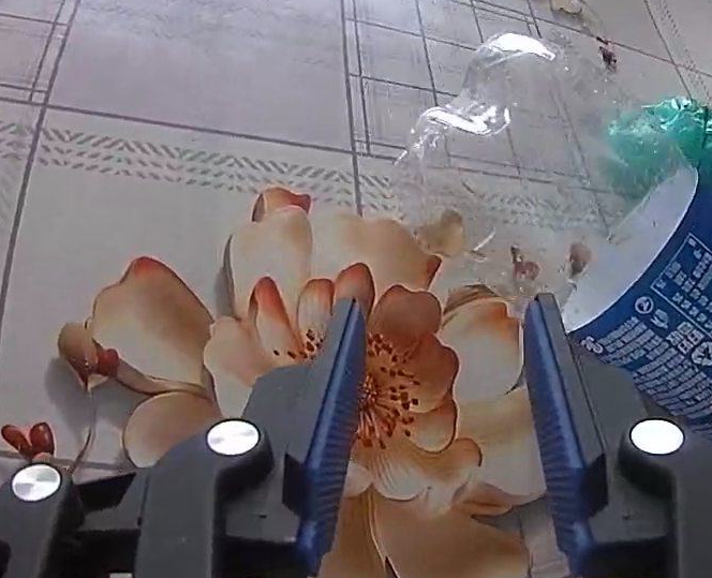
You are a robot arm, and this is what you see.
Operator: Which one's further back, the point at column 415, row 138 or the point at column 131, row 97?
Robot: Farther: the point at column 415, row 138
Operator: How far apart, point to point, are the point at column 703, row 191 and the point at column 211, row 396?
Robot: Approximately 12.8 cm.
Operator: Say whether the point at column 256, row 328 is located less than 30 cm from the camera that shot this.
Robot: Yes.
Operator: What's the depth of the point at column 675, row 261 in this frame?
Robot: 13.6 cm, roughly.
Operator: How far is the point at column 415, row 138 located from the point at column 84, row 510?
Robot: Approximately 17.2 cm.
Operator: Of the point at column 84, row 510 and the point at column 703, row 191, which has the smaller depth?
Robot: I'd say the point at column 84, row 510.
